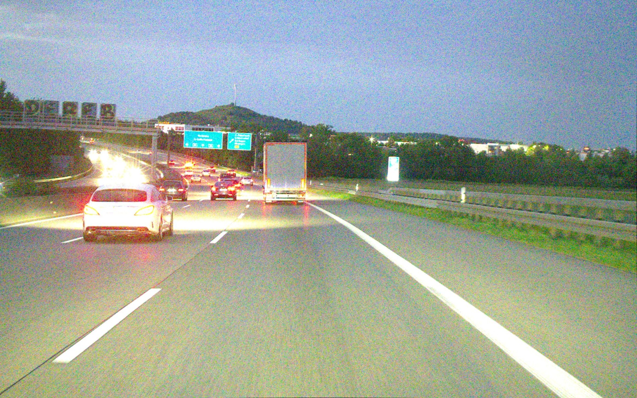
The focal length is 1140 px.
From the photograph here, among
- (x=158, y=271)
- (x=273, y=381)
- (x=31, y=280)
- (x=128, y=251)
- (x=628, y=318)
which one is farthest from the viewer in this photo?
(x=128, y=251)

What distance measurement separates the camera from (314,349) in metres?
10.2

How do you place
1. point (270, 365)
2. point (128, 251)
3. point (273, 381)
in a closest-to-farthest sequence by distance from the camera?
point (273, 381)
point (270, 365)
point (128, 251)

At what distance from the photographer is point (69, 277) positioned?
17366 mm

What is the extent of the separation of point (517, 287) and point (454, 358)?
264 inches

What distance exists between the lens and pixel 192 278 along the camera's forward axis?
1711 centimetres

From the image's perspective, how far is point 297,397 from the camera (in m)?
7.97

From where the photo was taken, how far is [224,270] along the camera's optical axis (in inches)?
738

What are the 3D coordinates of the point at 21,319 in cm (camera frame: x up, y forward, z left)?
(-132, 1210, 314)

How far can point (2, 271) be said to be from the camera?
723 inches

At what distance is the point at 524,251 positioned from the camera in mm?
24100

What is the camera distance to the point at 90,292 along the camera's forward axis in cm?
1521

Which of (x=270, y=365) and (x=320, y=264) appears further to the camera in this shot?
(x=320, y=264)

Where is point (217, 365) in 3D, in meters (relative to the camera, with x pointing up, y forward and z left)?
(-1.39, 9.34, 0.81)

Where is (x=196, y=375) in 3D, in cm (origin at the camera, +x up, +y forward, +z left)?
(-140, 887, 93)

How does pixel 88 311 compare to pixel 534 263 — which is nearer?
pixel 88 311

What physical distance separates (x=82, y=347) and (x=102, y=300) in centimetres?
390

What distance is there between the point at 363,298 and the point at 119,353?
17.3ft

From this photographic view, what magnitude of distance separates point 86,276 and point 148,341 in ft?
23.4

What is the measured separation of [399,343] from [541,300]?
176 inches

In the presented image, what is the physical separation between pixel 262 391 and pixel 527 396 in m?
1.89

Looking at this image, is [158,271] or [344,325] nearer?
[344,325]

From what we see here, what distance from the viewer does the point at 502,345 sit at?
1048cm
